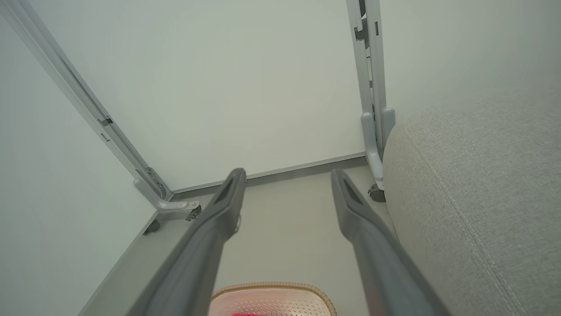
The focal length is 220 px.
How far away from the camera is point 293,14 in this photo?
60.8 cm

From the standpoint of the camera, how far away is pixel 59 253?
61.4 centimetres

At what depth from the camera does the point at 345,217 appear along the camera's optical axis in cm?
8.7

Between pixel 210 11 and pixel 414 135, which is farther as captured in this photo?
pixel 210 11

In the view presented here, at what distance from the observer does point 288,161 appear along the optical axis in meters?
0.892

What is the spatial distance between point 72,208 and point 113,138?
0.314 metres

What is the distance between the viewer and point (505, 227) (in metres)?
0.215

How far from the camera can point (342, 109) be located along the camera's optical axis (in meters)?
0.744

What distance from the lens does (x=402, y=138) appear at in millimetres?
431

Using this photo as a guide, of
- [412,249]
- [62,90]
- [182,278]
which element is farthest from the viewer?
[62,90]

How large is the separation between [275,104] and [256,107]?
0.229ft

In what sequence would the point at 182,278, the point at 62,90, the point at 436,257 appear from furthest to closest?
1. the point at 62,90
2. the point at 436,257
3. the point at 182,278

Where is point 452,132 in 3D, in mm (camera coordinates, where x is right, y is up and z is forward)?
(283, 40, 346)

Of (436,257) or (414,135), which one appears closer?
(436,257)

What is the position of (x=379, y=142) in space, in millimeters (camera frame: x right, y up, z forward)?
(364, 50, 785)

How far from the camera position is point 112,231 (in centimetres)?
77.0

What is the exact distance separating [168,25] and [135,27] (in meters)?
0.113

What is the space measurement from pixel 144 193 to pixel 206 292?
1.014m

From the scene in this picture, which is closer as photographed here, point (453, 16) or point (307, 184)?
point (453, 16)

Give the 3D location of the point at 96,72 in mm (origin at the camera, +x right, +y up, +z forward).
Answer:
(-672, 308, 767)

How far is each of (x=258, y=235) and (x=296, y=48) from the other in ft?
2.088

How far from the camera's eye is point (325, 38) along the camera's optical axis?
633mm

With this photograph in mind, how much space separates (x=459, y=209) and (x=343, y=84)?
530 mm
